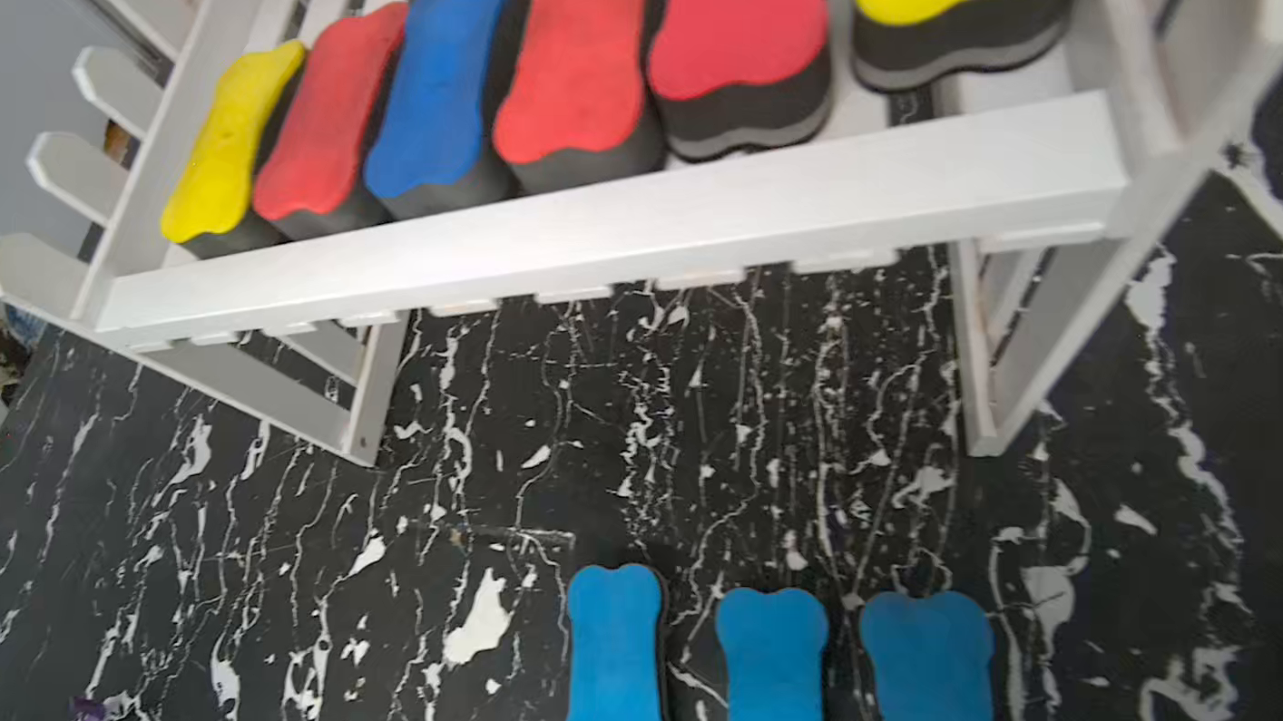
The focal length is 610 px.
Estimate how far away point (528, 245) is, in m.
0.144
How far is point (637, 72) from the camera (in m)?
0.136
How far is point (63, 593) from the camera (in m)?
0.386
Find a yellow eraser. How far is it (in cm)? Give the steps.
Location: (211, 199)
Edge pixels: (195, 236), (274, 49)
Size in the image = √((274 - 195)² + (236 - 49)²) = 203 px
Actual size ≈ 6.6 cm
Depth = focal length · actual size / size in the image = 610 · 6.6 / 203 = 19.8 cm
